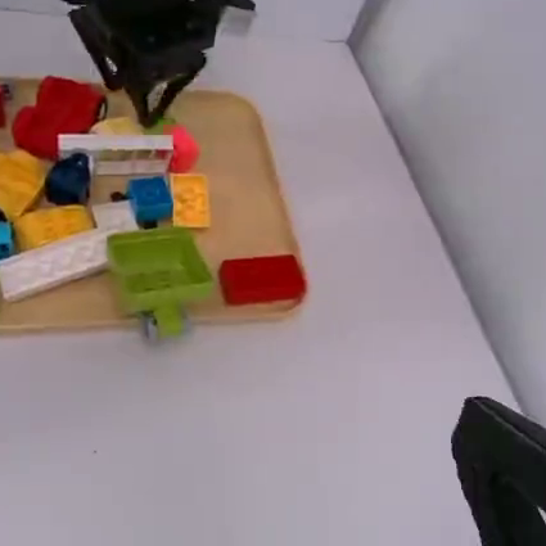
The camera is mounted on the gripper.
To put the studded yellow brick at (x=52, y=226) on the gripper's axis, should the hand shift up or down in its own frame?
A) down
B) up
A

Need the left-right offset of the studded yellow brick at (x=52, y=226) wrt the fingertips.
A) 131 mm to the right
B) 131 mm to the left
B

